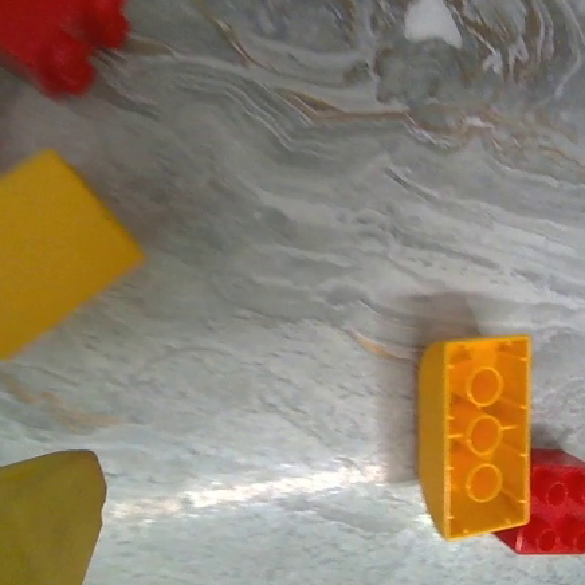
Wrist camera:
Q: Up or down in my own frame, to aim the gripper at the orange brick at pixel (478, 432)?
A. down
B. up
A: A. down
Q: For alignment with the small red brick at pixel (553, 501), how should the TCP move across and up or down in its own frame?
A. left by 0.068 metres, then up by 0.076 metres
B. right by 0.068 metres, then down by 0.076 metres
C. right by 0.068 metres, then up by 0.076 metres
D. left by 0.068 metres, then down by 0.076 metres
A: B. right by 0.068 metres, then down by 0.076 metres
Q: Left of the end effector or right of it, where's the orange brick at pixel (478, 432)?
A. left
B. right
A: B. right
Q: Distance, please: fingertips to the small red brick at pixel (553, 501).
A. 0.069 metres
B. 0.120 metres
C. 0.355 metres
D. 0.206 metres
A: B. 0.120 metres
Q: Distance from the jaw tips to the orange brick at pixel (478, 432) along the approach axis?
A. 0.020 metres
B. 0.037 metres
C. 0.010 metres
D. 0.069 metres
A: D. 0.069 metres
